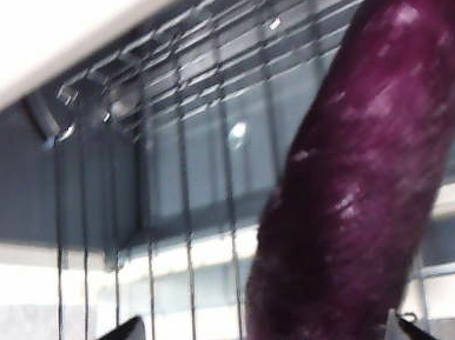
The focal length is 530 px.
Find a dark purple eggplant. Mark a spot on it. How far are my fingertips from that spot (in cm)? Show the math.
Where the fingertips would meet: pixel (270, 329), depth ≈ 13.4 cm
Dark purple eggplant: pixel (349, 205), depth ≈ 12.2 cm
Forward = object depth - fingertip depth = 12.2 - 13.4 = -1.2 cm
Right of the fingertips ≈ 1.8 cm
Down from the fingertips ≈ -3.1 cm
Straight-line distance = √(forward² + right² + down²) = √((-1.2)² + 1.8² + (-3.1)²) = 3.8 cm
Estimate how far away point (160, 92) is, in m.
0.295
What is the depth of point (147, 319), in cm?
29.3
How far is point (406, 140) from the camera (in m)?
0.122
